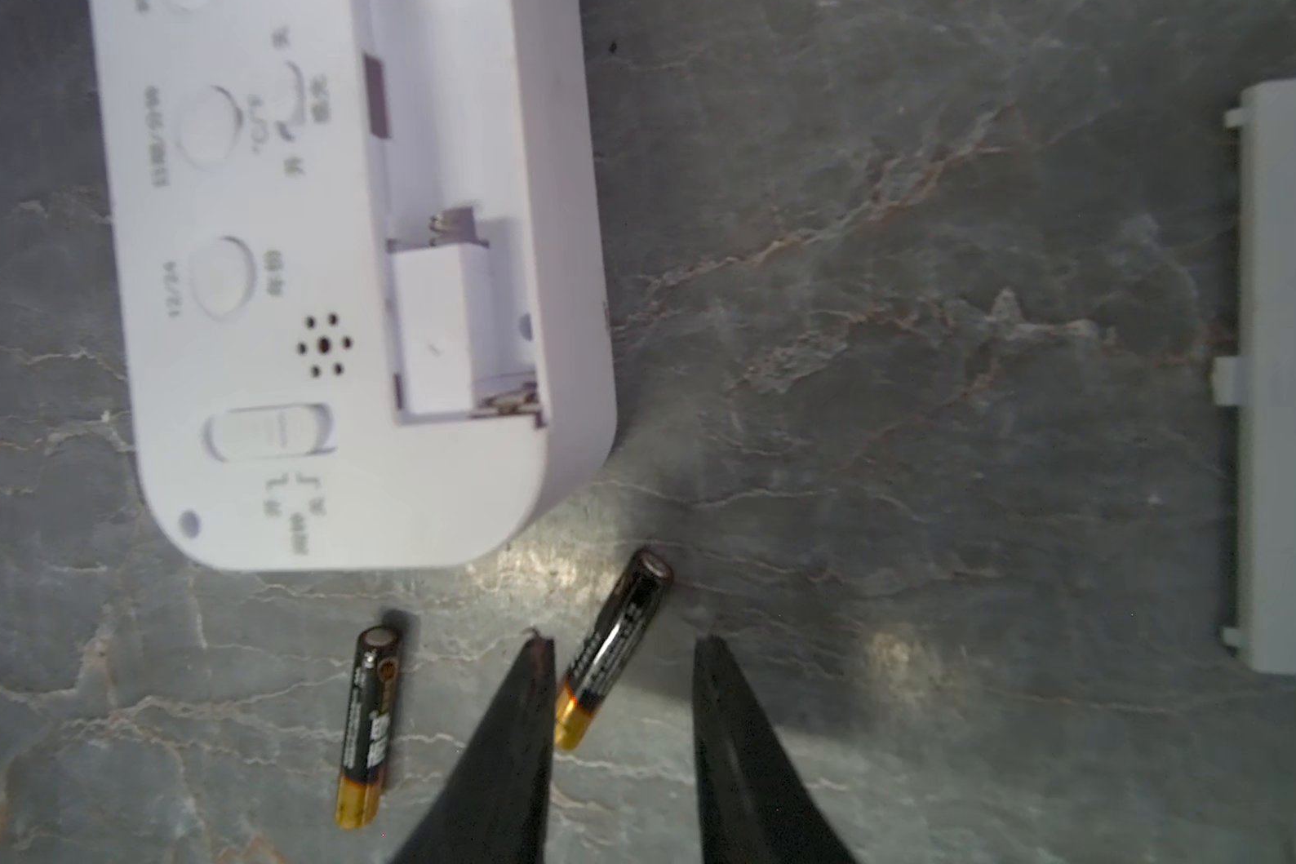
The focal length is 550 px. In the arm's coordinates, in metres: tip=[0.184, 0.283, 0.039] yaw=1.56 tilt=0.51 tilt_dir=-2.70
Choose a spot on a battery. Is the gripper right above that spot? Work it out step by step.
Battery: at (633, 604)
Spot straight below the gripper: (646, 615)
Offset right in the picture ≈ -0.003 m
Offset up in the picture ≈ 0.002 m
Picture right, in the arm's axes = (cos(yaw), sin(yaw)) = (cos(1.56), sin(1.56)) = (0.011, 1.000)
Picture up, in the arm's axes = (-sin(yaw), cos(yaw)) = (-1.000, 0.011)
Move = offset right · picture right + offset up · picture up = -0.003 · (0.011, 1.000) + 0.002 · (-1.000, 0.011) = (-0.002, -0.003) m
Goal = tip + move = (0.184, 0.283) + (-0.002, -0.003) = (0.182, 0.280) m
Length of the move = √((-0.002)² + (-0.003)²) = 0.004 m
Lined up (within 0.02 m)? 0.004 < 0.02, so yes
